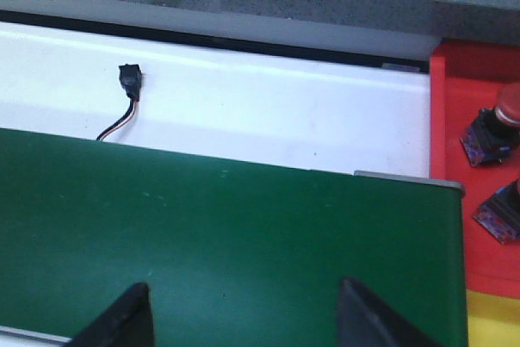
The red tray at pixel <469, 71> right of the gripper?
Yes.
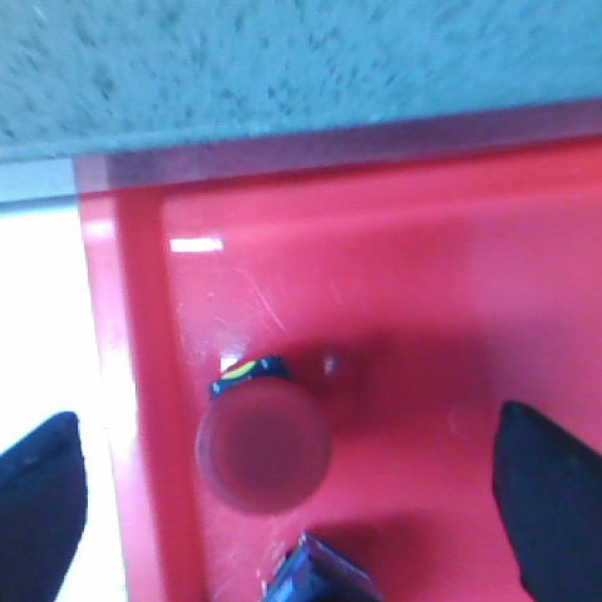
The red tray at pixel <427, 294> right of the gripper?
Yes.
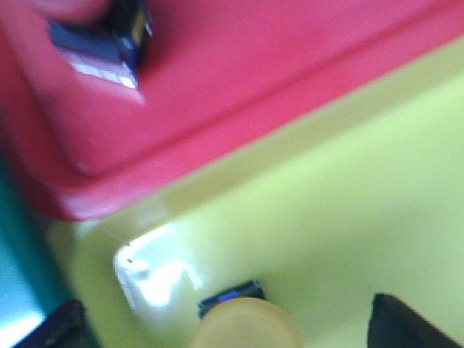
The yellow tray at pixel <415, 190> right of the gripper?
Yes.
